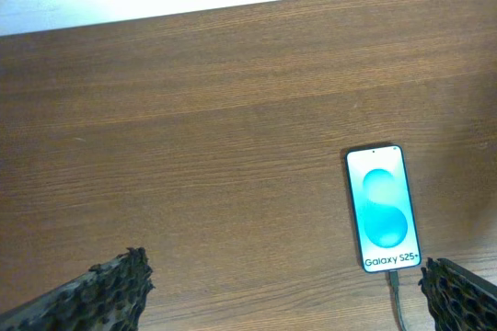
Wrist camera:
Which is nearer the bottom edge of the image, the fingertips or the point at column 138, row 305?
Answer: The point at column 138, row 305 is nearer the bottom of the image than the fingertips.
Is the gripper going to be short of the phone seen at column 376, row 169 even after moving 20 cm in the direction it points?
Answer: Yes
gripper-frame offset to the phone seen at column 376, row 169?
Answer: Go 11 cm right, 11 cm down and 28 cm forward.
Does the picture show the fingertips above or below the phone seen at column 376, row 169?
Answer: In the picture, the fingertips are below the phone seen at column 376, row 169.
